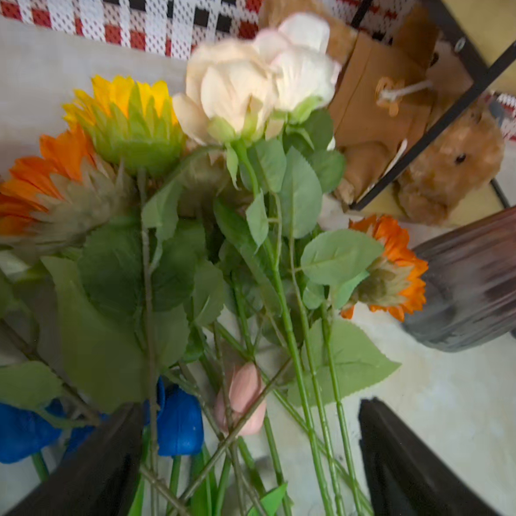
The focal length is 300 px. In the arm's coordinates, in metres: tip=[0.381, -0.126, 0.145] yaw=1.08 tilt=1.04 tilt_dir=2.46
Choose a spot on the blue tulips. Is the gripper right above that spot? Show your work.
Blue tulips: at (181, 423)
Spot straight below the gripper: (196, 427)
Error right in the picture ≈ -0.010 m
Error up in the picture ≈ 0.002 m
Picture right, in the arm's axes = (cos(yaw), sin(yaw)) = (cos(1.08), sin(1.08)) = (0.471, 0.882)
Picture up, in the arm's axes = (-sin(yaw), cos(yaw)) = (-0.882, 0.471)
Move = error right × picture right + error up × picture up = -0.010 × (0.471, 0.882) + 0.002 × (-0.882, 0.471) = (-0.006, -0.008) m
New position = tip + move = (0.381, -0.126) + (-0.006, -0.008) = (0.375, -0.134) m
Length of the move = √((-0.006)² + (-0.008)²) = 0.010 m
Lined up (within 0.02 m)? 0.010 < 0.02, so yes
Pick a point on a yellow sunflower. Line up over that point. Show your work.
Yellow sunflower: at (129, 116)
Spot straight below the gripper: (196, 427)
Error right in the picture ≈ -0.067 m
Error up in the picture ≈ 0.156 m
Picture right, in the arm's axes = (cos(yaw), sin(yaw)) = (cos(1.08), sin(1.08)) = (0.471, 0.882)
Picture up, in the arm's axes = (-sin(yaw), cos(yaw)) = (-0.882, 0.471)
Move = error right × picture right + error up × picture up = -0.067 × (0.471, 0.882) + 0.156 × (-0.882, 0.471) = (-0.169, 0.014) m
New position = tip + move = (0.381, -0.126) + (-0.169, 0.014) = (0.212, -0.112) m
Length of the move = √((-0.169)² + 0.014²) = 0.170 m
Lined up before the move (within 0.02 m)? 0.170 ≥ 0.02, so no
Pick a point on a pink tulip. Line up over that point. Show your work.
Pink tulip: at (242, 397)
Spot straight below the gripper: (196, 427)
Error right in the picture ≈ 0.029 m
Error up in the picture ≈ 0.016 m
Picture right, in the arm's axes = (cos(yaw), sin(yaw)) = (cos(1.08), sin(1.08)) = (0.471, 0.882)
Picture up, in the arm's axes = (-sin(yaw), cos(yaw)) = (-0.882, 0.471)
Move = error right × picture right + error up × picture up = 0.029 × (0.471, 0.882) + 0.016 × (-0.882, 0.471) = (0.000, 0.033) m
New position = tip + move = (0.381, -0.126) + (0.000, 0.033) = (0.381, -0.093) m
Length of the move = √(0.000² + 0.033²) = 0.033 m
Lined up before the move (within 0.02 m)? 0.033 ≥ 0.02, so no
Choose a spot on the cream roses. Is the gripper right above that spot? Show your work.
Cream roses: at (258, 80)
Spot straight below the gripper: (196, 427)
Error right in the picture ≈ 0.006 m
Error up in the picture ≈ 0.177 m
Picture right, in the arm's axes = (cos(yaw), sin(yaw)) = (cos(1.08), sin(1.08)) = (0.471, 0.882)
Picture up, in the arm's axes = (-sin(yaw), cos(yaw)) = (-0.882, 0.471)
Move = error right × picture right + error up × picture up = 0.006 × (0.471, 0.882) + 0.177 × (-0.882, 0.471) = (-0.153, 0.089) m
New position = tip + move = (0.381, -0.126) + (-0.153, 0.089) = (0.228, -0.037) m
Length of the move = √((-0.153)² + 0.089²) = 0.177 m
Lined up (within 0.02 m)? 0.177 ≥ 0.02, so no
